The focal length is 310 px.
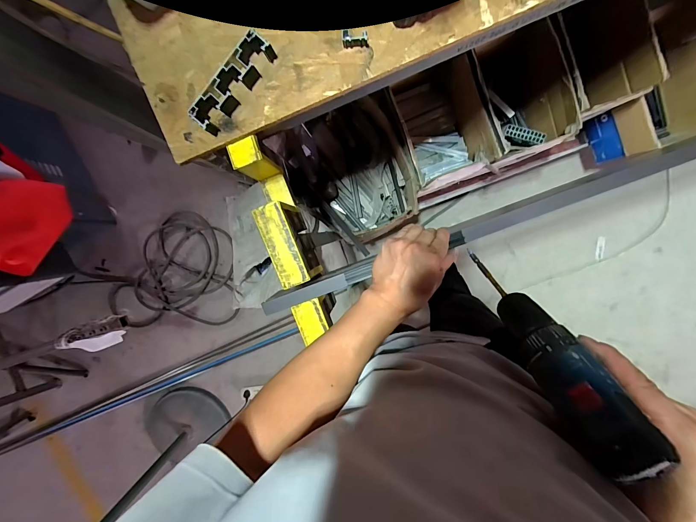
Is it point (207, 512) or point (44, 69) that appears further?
point (44, 69)

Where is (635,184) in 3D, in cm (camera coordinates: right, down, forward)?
(111.7, -29.7, 119.0)

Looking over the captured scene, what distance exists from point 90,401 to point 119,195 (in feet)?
3.548

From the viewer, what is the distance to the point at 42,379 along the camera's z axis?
1.518m

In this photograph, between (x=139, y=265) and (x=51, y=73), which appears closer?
(x=51, y=73)

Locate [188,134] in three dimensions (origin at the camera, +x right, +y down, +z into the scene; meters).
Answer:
(-0.225, -0.178, 0.432)

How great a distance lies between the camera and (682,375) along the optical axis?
4.170 ft

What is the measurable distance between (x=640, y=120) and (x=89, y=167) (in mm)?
2002

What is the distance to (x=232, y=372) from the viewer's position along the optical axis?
150.8 centimetres

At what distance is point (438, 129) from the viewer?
3.537 feet

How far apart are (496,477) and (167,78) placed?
57.9 cm

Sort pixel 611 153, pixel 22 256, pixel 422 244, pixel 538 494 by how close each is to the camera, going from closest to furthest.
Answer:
pixel 538 494 < pixel 422 244 < pixel 22 256 < pixel 611 153

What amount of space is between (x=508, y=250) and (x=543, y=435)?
1.196 metres

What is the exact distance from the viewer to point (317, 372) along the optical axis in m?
0.339

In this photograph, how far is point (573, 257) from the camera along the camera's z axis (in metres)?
1.258

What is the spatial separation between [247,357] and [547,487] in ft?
4.882

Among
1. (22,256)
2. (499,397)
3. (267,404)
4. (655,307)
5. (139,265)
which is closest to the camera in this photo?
(499,397)

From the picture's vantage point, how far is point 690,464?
0.207m

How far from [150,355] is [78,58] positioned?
4.614 ft

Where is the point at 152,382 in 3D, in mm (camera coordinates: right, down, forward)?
(-991, 614, 1554)

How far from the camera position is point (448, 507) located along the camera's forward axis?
194 mm

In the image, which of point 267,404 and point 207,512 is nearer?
point 207,512

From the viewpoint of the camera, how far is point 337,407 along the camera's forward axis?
0.334 m
